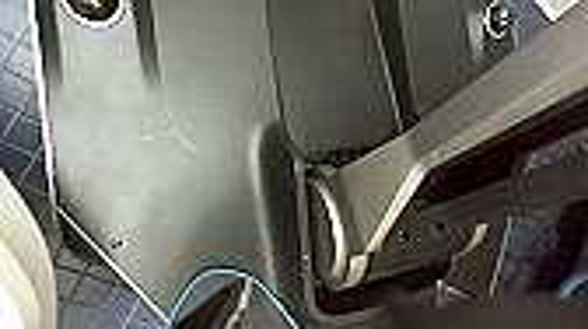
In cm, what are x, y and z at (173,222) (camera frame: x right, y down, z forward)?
(-11.6, 4.9, 31.3)

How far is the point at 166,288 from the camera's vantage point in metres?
0.31

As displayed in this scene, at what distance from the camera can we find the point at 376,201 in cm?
24.9

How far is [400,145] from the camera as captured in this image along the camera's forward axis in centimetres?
23.2

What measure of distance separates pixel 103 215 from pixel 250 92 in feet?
0.63

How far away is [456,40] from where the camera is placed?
452 mm

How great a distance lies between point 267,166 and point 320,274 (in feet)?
0.42

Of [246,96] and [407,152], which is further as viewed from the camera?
[246,96]

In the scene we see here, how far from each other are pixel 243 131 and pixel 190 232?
12.0 cm

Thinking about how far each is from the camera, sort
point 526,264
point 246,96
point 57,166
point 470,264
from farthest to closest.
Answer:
1. point 526,264
2. point 470,264
3. point 246,96
4. point 57,166

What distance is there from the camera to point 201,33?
0.34 metres

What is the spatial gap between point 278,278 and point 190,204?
0.403ft

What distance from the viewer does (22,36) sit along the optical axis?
512 millimetres

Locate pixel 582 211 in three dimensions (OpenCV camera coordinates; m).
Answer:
(1.029, 0.136, 1.091)

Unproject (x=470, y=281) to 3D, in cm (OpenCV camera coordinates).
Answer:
(25.5, 15.3, 43.9)

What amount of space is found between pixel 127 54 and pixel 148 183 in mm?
130

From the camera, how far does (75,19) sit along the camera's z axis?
0.29 metres

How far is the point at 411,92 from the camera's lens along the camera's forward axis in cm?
42.8

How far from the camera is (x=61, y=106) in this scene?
0.29 metres

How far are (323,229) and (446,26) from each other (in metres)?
0.35

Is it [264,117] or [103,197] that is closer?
[103,197]

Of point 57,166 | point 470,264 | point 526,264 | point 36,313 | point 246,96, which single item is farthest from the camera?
point 526,264

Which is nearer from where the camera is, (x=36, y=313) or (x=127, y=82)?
(x=36, y=313)
